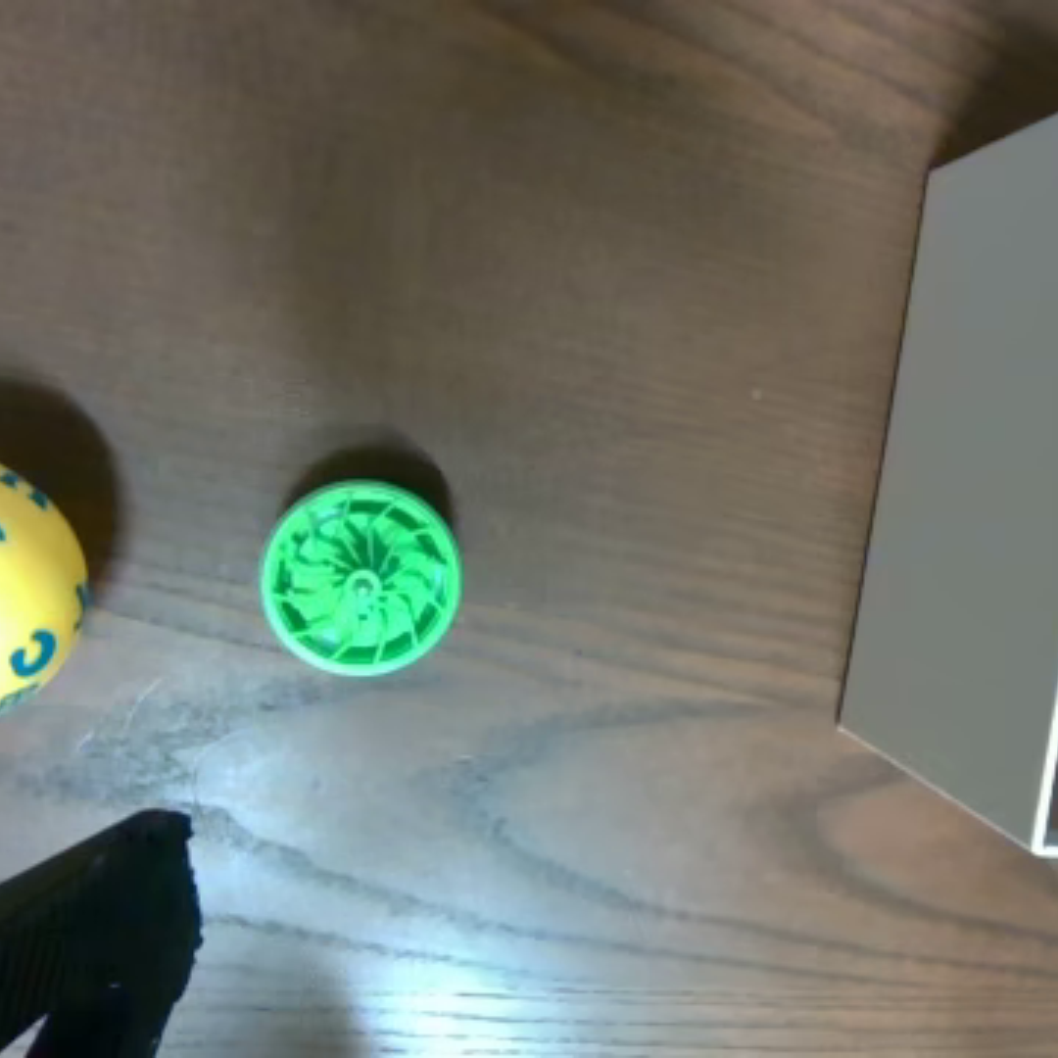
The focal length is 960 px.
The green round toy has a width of 5.1 centimetres.
